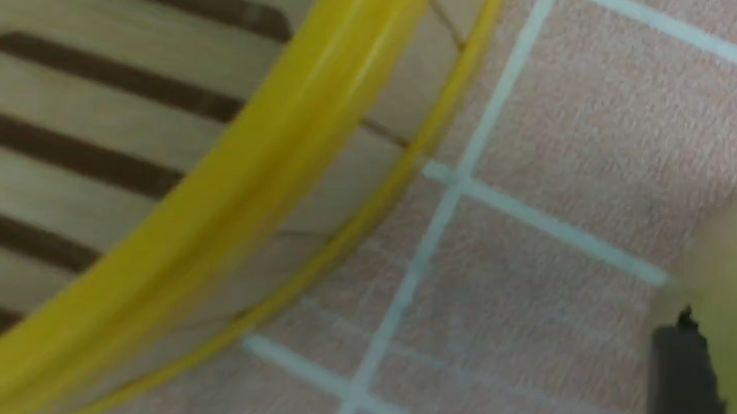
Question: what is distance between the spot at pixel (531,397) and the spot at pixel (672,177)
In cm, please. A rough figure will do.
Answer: ~5 centimetres

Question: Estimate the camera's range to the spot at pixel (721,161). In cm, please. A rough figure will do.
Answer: ~16 centimetres

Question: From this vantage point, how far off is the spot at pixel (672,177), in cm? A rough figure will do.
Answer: ~17 centimetres

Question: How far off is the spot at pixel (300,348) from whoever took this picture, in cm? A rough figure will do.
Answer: ~18 centimetres

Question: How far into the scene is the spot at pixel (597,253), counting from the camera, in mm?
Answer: ~168 millimetres

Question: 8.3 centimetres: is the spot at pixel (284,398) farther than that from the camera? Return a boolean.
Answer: true

